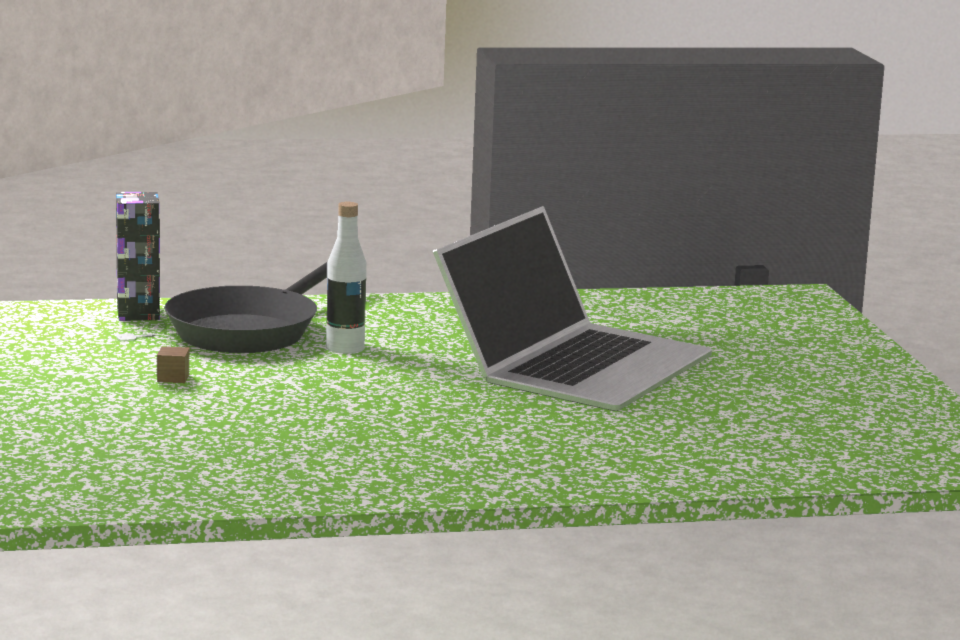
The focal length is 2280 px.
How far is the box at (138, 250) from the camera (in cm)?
365.2
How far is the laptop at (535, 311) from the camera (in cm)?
352.9
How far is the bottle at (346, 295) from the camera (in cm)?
356.3
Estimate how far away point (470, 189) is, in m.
7.594
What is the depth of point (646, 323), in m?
3.745
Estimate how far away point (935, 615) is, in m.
4.458
